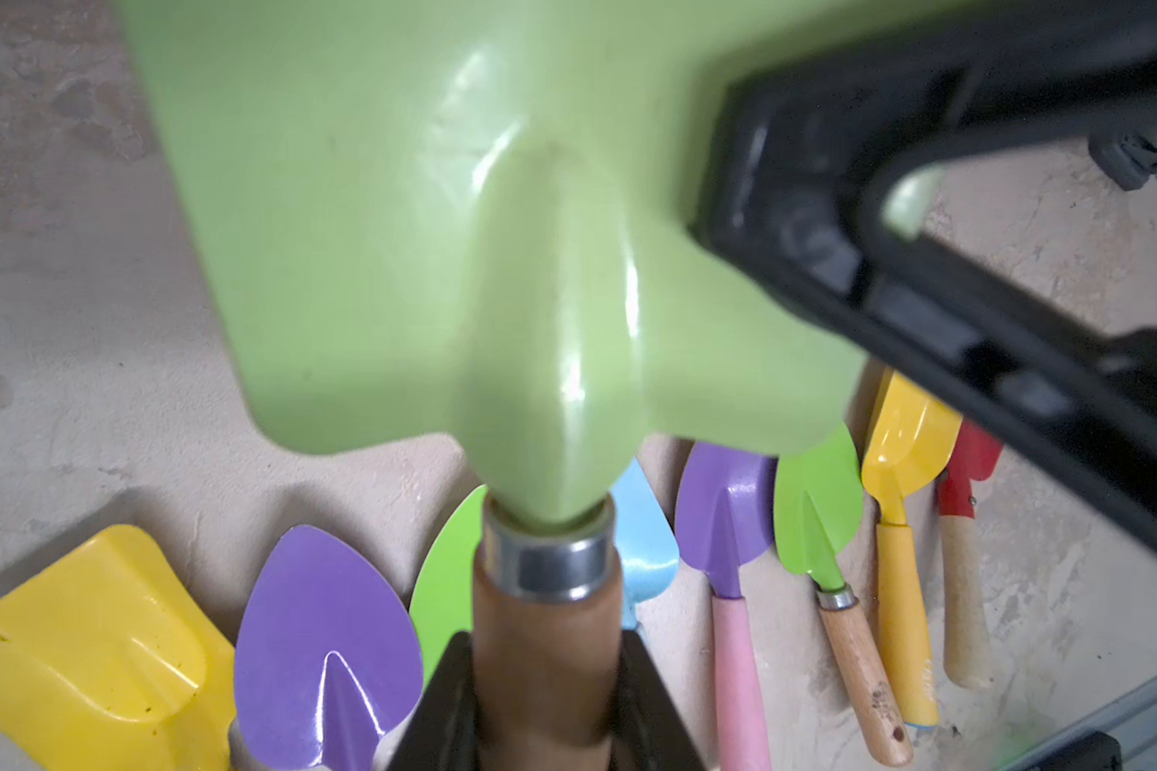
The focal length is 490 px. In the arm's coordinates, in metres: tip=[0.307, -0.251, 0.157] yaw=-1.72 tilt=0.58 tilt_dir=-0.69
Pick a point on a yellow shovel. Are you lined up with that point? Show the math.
Yellow shovel: pixel (94, 665)
Spot straight below the gripper: (547, 654)
Offset right in the image ~ -0.130 m
Offset up in the image ~ -0.048 m
Image right, in the arm's axes = (cos(yaw), sin(yaw)) = (cos(-1.72), sin(-1.72)) = (-0.149, -0.989)
Image up, in the arm's axes = (-sin(yaw), cos(yaw)) = (0.989, -0.149)
Move = offset right * image right + offset up * image up = -0.130 * (-0.149, -0.989) + (-0.048) * (0.989, -0.149) = (-0.028, 0.136) m
New position = tip + move = (0.307, -0.251) + (-0.028, 0.136) = (0.279, -0.115) m
Length of the move = sqrt((-0.028)**2 + 0.136**2) = 0.139 m
Lined up (within 0.02 m)? 0.139 >= 0.02, so no
